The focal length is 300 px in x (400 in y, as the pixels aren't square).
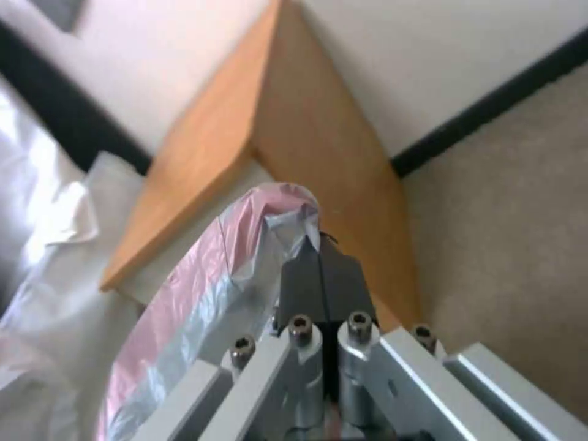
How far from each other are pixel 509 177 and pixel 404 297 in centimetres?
27.5

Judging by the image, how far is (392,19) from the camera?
0.540 meters

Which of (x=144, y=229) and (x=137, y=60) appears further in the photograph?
(x=137, y=60)

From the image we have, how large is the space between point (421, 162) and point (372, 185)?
0.222 metres

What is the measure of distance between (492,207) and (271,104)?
1.518 feet

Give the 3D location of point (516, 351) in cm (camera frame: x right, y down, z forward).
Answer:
(33.6, 14.7, 45.0)

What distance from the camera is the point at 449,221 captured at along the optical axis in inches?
24.09

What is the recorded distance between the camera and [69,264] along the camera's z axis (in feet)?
1.783

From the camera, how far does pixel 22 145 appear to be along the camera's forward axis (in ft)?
1.889

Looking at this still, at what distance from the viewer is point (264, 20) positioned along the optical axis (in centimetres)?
48.7

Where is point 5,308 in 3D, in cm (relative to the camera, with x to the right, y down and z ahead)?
(-57.2, 12.6, 58.1)

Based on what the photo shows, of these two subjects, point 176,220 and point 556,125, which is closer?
point 176,220

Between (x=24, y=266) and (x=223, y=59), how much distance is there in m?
0.491

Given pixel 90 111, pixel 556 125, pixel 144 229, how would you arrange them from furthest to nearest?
pixel 90 111, pixel 556 125, pixel 144 229

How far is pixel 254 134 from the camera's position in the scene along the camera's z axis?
0.304 metres

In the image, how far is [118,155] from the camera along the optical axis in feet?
2.366

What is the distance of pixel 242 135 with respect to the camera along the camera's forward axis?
0.312m

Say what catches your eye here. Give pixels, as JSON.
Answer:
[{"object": "garbage bag", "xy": [245, 245]}]
